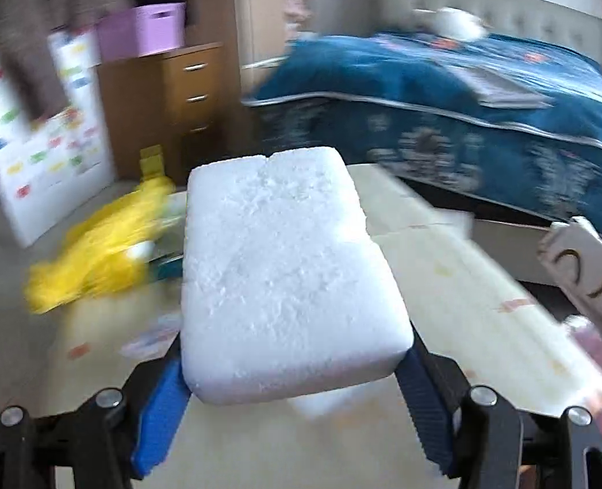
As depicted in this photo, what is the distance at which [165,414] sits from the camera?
7.6 centimetres

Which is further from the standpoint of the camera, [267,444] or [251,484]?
[267,444]

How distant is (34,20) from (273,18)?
4.049 feet

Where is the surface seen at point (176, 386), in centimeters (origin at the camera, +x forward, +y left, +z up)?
(8.6, 3.3, -3.8)

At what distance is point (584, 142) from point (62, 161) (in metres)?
1.73

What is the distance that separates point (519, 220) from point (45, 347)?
47.72 inches

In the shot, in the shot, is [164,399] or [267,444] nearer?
[164,399]

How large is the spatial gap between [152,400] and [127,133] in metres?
1.63

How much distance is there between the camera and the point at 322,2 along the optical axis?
2165 mm

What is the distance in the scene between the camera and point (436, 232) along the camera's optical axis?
1.301ft

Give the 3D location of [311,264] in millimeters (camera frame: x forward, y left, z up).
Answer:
(107, -3, -6)

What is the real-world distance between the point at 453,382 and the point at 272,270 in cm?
6.0

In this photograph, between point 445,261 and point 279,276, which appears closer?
point 279,276

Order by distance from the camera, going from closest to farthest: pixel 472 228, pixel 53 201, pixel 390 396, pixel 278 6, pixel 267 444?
pixel 267 444
pixel 390 396
pixel 472 228
pixel 53 201
pixel 278 6

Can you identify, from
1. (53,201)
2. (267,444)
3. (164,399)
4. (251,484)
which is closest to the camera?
(164,399)

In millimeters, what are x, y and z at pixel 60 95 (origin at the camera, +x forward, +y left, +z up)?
(996, 883, 549)

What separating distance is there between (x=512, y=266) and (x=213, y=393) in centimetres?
80.1

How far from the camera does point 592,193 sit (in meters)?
0.52

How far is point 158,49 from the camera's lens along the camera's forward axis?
4.097ft

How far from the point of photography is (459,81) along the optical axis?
21.09 inches

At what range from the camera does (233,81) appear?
1.52 m

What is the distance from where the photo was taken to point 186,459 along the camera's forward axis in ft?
0.61

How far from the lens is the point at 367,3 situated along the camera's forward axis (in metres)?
2.08
